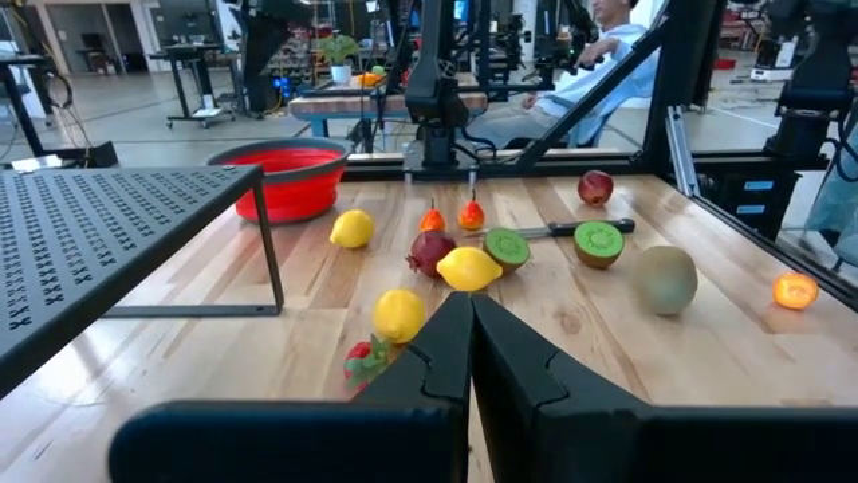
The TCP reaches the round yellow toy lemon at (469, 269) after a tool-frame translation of 2.5 cm to the right, 10.5 cm down and 28.3 cm forward.
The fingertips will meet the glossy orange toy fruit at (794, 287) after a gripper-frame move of 30.6 cm to the right, 10.7 cm down and 24.5 cm forward.
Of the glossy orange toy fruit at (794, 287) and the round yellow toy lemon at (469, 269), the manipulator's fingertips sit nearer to the round yellow toy lemon.
